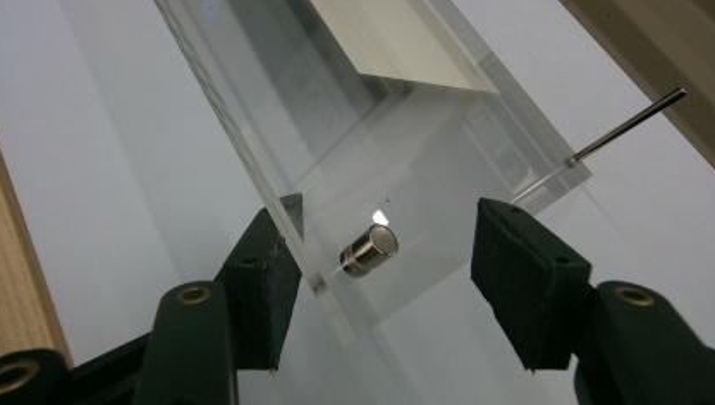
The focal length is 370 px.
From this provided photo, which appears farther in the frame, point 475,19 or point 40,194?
point 475,19

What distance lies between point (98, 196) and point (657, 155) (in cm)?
40.3

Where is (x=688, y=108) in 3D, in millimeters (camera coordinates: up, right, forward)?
(287, 1012, 1141)

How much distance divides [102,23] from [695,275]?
0.374 m

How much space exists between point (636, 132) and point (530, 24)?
0.136m

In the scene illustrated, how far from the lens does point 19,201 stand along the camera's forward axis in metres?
0.124

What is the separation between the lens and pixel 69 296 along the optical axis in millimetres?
118

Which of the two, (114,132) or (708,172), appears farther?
(708,172)

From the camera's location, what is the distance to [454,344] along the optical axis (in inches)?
5.80

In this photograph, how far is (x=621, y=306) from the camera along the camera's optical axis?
0.066 metres

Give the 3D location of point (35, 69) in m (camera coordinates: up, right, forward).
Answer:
(0.052, -0.126, 0.144)

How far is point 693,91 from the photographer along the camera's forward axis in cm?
111.8

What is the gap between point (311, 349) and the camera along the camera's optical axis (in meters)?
0.127

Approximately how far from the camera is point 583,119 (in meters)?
0.295

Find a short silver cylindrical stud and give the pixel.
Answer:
[370, 246]

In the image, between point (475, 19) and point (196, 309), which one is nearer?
point (196, 309)

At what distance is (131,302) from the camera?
0.405ft

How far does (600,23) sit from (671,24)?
19.0cm
